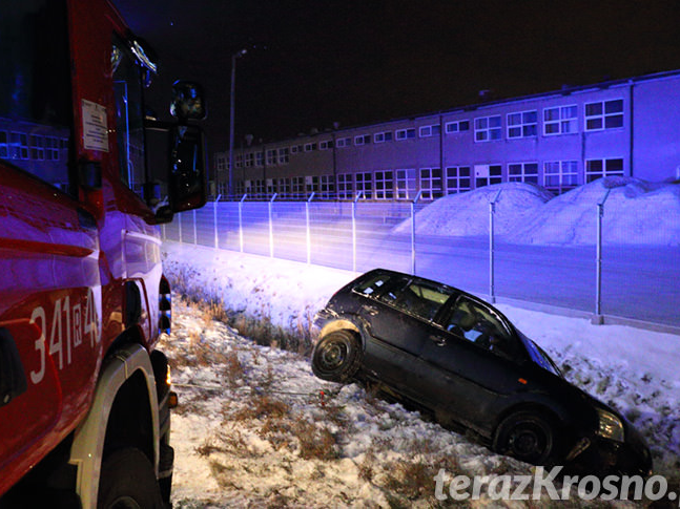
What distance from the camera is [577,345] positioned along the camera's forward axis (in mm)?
9377

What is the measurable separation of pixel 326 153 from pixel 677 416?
1876 inches

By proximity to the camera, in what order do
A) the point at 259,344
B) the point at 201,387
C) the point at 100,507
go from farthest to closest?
the point at 259,344 → the point at 201,387 → the point at 100,507

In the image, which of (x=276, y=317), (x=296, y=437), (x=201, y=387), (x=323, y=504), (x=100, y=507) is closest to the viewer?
(x=100, y=507)

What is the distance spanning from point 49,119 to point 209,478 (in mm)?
3472

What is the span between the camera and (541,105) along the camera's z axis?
3530 centimetres

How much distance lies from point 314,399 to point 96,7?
5.12 meters

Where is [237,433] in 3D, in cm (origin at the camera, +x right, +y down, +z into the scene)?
(-93, 162, 584)

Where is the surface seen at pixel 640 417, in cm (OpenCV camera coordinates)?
(335, 182, 726)

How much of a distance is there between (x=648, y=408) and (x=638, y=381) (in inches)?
27.5

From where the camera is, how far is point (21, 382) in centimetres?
151

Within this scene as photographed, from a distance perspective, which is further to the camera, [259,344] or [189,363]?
[259,344]

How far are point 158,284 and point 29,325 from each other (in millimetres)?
2362

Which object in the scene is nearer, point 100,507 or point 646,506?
point 100,507

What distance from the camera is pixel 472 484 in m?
5.13

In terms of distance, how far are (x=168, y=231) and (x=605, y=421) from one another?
2709 centimetres

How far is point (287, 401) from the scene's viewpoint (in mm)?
6914

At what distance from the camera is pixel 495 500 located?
4911mm

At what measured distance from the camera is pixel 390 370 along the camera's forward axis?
703 centimetres

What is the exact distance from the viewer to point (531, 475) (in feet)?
17.7

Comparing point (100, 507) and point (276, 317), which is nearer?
point (100, 507)

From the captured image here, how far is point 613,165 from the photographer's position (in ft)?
106

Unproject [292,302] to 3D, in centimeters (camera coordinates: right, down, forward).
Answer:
(-110, 112, 1505)
